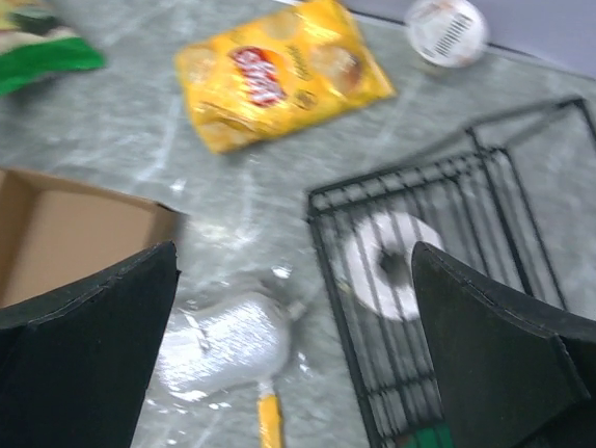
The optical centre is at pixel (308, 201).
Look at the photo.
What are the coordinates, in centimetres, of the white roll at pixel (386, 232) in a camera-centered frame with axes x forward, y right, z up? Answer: 39.4, 7.6, -3.0
